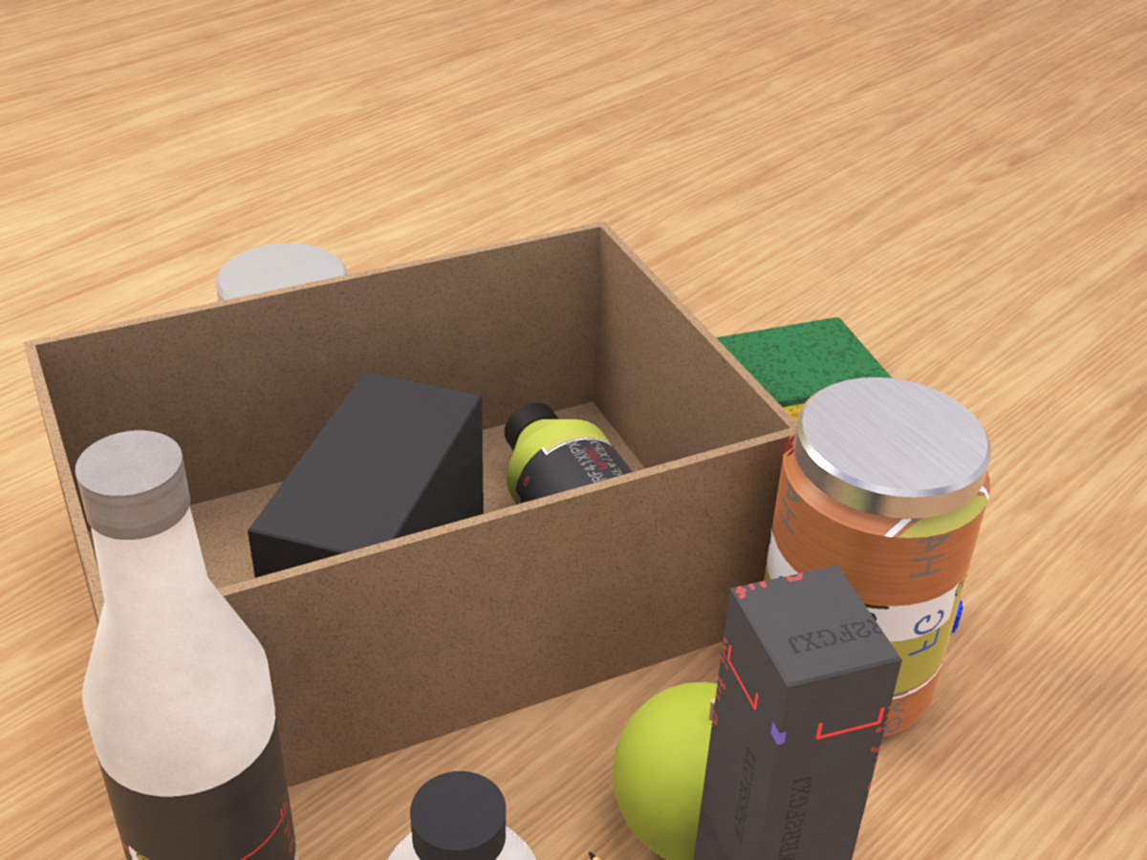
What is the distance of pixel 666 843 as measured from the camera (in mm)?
540

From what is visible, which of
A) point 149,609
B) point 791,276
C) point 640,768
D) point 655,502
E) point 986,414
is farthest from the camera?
point 791,276

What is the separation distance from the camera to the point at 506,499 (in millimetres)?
744

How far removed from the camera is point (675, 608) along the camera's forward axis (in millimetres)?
640

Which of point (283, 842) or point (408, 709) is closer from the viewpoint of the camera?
point (283, 842)

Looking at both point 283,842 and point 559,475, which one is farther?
point 559,475

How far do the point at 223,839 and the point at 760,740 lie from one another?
186mm

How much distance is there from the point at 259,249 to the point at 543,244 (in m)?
0.158

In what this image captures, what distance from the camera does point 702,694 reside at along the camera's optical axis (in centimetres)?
55.7

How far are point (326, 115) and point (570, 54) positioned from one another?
23.6cm

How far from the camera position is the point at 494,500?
74.4 centimetres

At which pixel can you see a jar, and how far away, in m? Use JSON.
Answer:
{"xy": [887, 514], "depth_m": 0.542}

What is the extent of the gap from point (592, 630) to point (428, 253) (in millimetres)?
402

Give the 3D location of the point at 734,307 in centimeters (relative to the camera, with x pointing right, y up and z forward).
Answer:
(10.5, 8.0, 90.6)

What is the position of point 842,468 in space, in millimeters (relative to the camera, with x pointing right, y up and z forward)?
(105, -15, 544)

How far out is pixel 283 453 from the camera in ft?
2.428

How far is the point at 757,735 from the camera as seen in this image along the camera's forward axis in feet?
1.430

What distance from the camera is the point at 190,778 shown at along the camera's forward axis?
17.66 inches
